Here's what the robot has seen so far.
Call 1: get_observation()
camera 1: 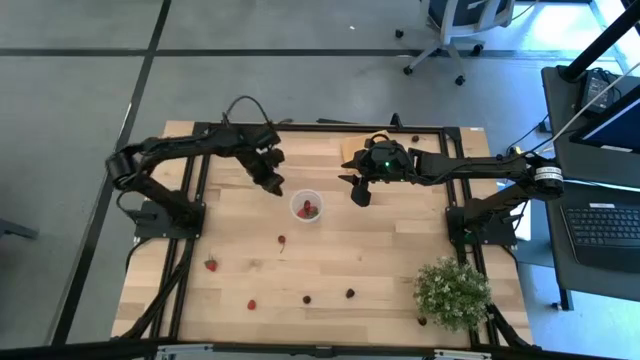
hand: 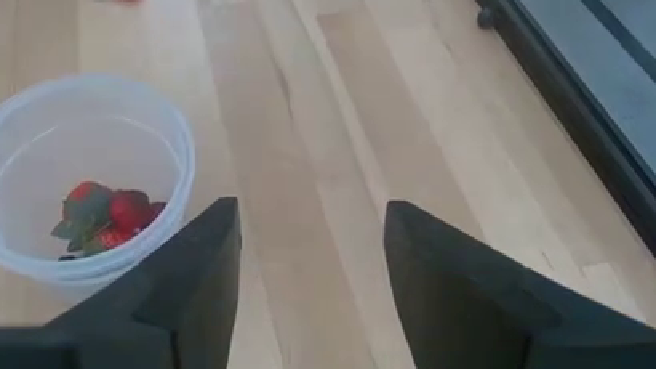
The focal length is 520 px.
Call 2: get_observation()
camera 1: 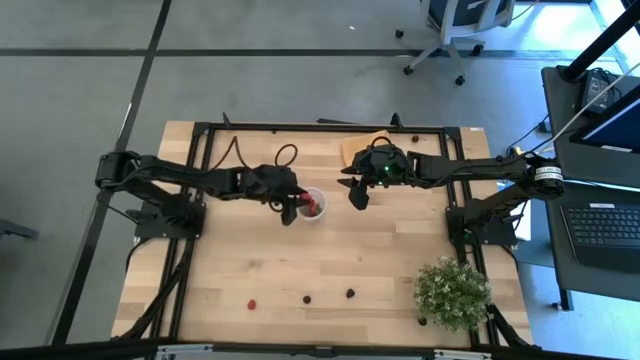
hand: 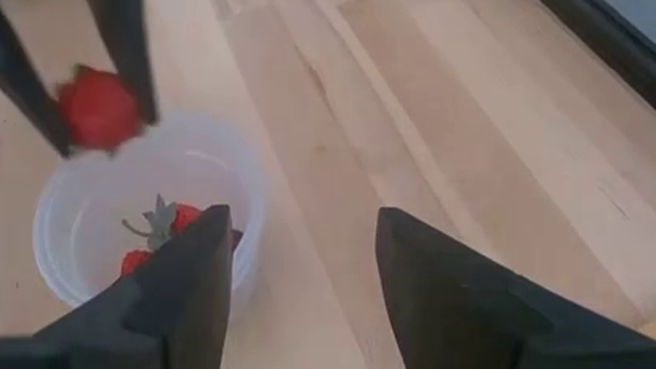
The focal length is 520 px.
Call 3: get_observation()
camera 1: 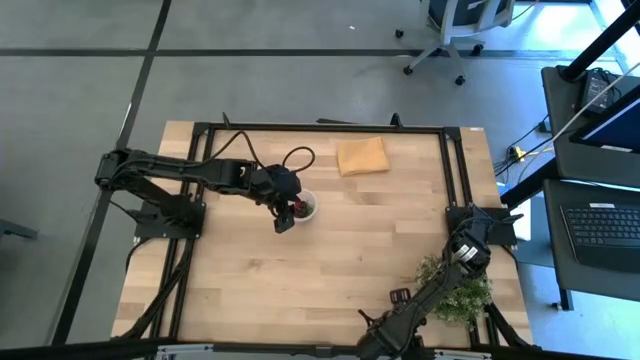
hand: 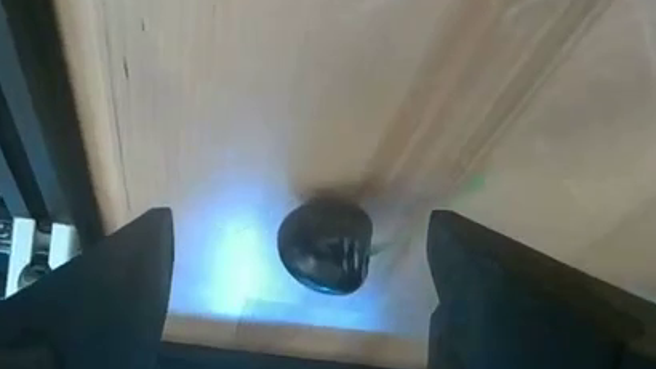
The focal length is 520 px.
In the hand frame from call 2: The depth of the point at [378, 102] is 14.6 inches.
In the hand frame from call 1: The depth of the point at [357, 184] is 13.6 inches.
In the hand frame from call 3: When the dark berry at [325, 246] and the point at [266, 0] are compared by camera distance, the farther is the dark berry at [325, 246].
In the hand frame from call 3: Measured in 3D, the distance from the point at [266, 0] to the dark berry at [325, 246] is 2.4 inches.
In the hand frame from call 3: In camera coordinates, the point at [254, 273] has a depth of 6.9 inches.
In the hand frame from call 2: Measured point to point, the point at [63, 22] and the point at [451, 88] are 13.2 inches apart.
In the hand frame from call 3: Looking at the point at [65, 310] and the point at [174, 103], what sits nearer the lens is the point at [65, 310].
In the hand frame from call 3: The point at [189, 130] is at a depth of 4.5 inches.
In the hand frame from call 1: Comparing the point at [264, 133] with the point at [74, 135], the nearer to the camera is the point at [74, 135].
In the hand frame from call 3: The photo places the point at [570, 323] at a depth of 2.8 inches.
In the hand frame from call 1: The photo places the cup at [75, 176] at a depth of 10.9 inches.
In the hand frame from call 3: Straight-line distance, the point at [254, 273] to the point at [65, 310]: 4.7 inches.
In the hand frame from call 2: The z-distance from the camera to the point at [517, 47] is 15.7 inches.
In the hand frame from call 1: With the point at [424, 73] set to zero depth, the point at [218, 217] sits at -12.5 inches.
